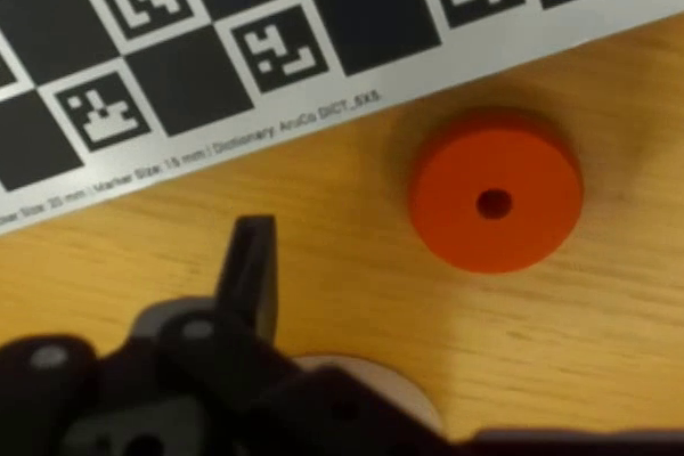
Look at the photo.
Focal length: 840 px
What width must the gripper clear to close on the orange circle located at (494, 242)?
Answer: approximately 3.6 cm
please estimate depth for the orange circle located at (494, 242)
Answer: approximately 17.8 cm
